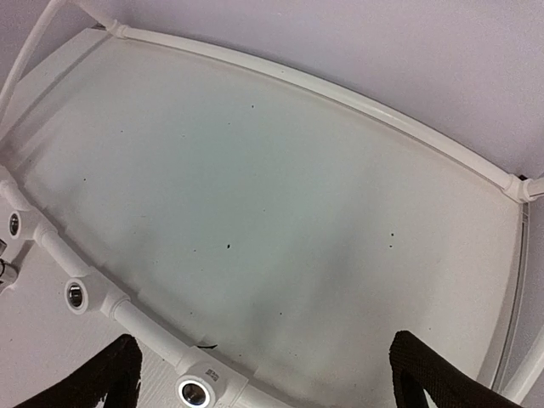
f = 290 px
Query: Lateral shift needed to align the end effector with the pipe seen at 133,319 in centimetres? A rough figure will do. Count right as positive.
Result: -14
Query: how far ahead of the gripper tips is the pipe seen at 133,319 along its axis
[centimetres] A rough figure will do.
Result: 12
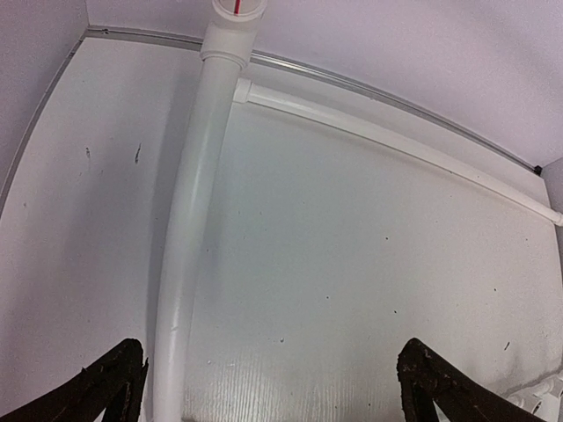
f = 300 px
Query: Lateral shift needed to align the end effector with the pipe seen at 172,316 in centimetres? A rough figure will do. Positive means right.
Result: -7
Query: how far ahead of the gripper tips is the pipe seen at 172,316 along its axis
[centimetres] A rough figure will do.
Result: 8
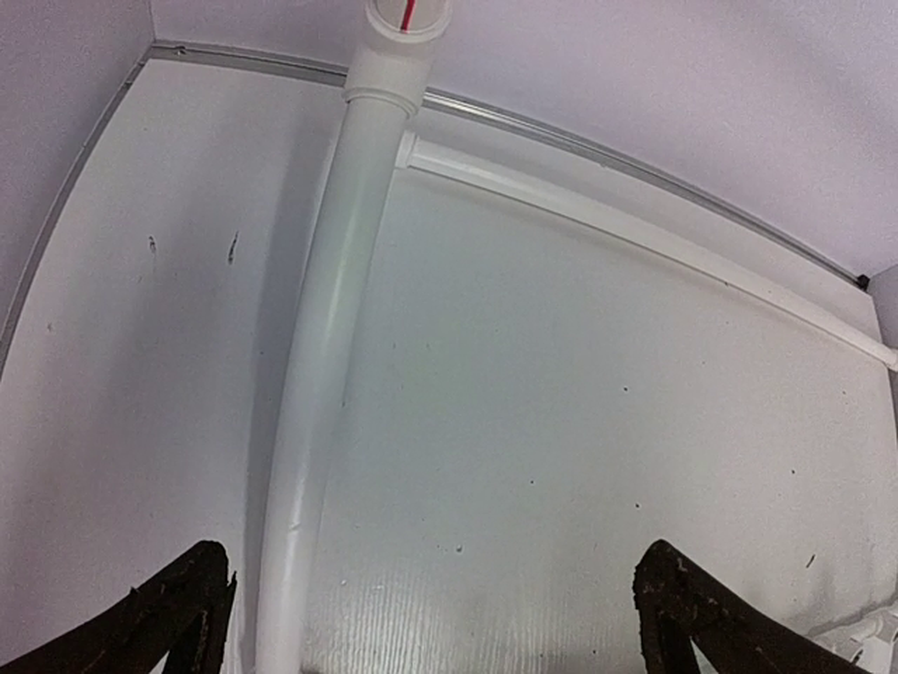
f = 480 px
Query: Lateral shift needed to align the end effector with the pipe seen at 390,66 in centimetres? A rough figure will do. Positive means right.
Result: -2
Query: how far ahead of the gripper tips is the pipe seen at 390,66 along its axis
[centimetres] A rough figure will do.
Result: 13
